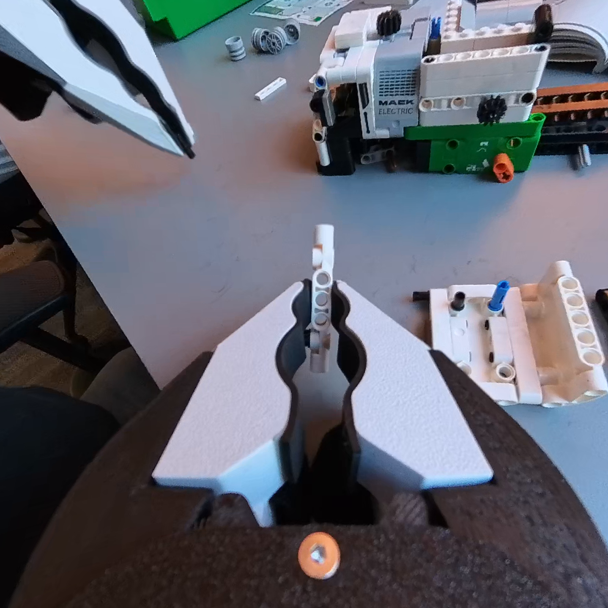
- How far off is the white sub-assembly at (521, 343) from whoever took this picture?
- Approximately 0.138 m.
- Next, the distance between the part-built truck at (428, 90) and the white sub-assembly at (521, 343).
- Approximately 0.135 m.
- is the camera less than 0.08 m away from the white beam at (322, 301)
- No.
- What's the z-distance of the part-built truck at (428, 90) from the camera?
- Approximately 0.178 m.
